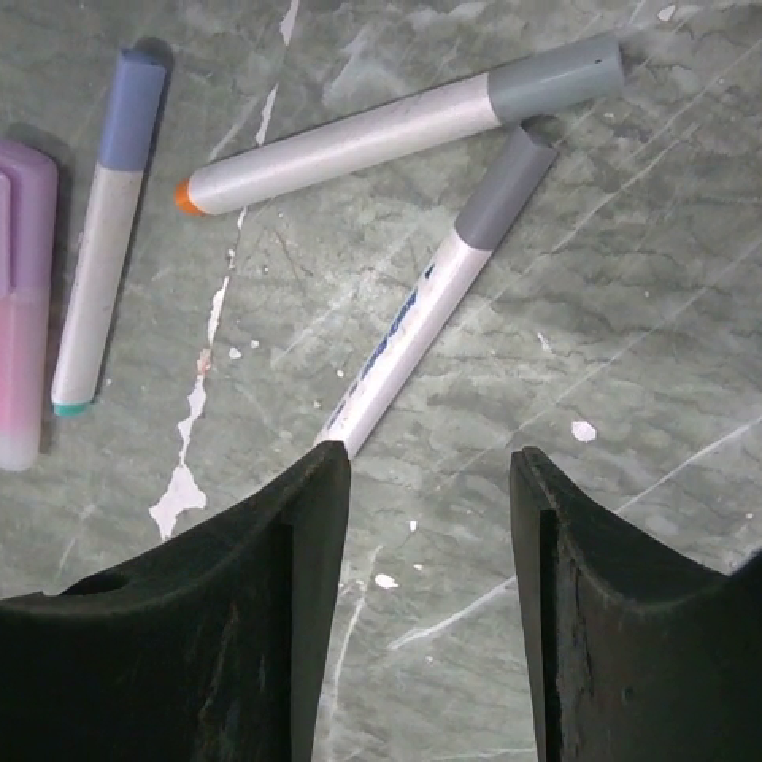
The pink highlighter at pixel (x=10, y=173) closer than 19 cm to the fingertips?
1) No
2) Yes
2) Yes
